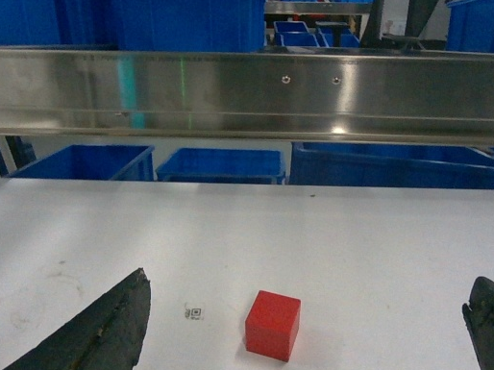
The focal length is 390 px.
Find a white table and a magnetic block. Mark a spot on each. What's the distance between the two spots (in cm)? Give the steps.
White table: pixel (391, 249), depth ≈ 42.3 cm
Magnetic block: pixel (273, 325), depth ≈ 28.7 cm
Gap in the image plane ≈ 13.6 cm
Depth gap = 42.3 - 28.7 = 13.6 cm
Total distance = √(gap in the image plane² + depth gap²) = √(13.6² + 13.6²) = 19.2 cm
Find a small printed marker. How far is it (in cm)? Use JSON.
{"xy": [191, 312], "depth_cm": 33.8}
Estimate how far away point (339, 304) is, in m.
0.350
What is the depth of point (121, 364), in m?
0.084
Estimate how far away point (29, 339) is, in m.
0.314
